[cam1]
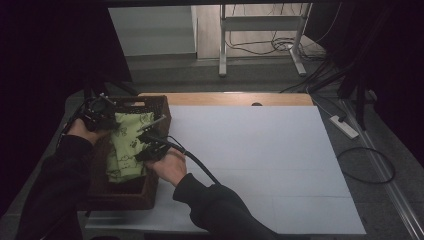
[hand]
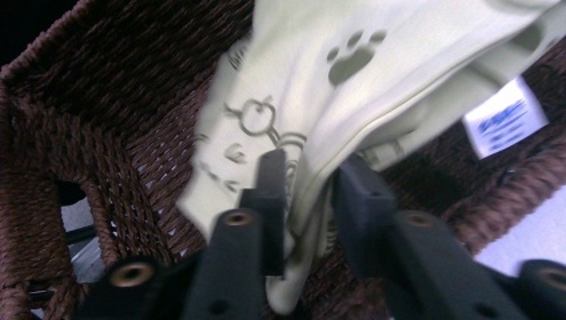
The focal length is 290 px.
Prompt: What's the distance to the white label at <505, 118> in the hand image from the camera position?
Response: Approx. 6.7 in.

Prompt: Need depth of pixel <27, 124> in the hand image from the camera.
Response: Approx. 7.8 in.

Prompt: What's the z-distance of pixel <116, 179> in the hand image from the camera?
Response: Approx. 9.3 in.

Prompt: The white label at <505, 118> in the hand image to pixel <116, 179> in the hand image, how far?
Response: Approx. 11.0 in.

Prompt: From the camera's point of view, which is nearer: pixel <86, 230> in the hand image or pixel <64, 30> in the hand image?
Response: Pixel <86, 230> in the hand image.

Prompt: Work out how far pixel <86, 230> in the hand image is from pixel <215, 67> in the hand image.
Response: Approx. 7.4 in.

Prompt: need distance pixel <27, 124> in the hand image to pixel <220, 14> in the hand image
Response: Approx. 6.9 in.

